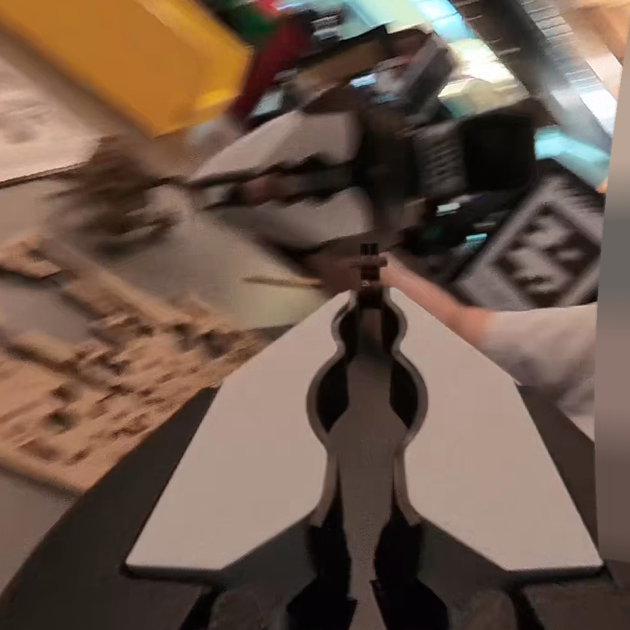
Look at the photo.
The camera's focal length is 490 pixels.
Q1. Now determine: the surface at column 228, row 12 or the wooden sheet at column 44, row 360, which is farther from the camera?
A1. the surface at column 228, row 12

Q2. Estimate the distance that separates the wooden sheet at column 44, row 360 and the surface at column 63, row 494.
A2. 6.7cm

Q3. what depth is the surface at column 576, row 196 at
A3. 79.8cm

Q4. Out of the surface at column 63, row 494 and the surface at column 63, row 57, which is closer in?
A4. the surface at column 63, row 494

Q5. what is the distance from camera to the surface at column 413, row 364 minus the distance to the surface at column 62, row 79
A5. -38.6cm

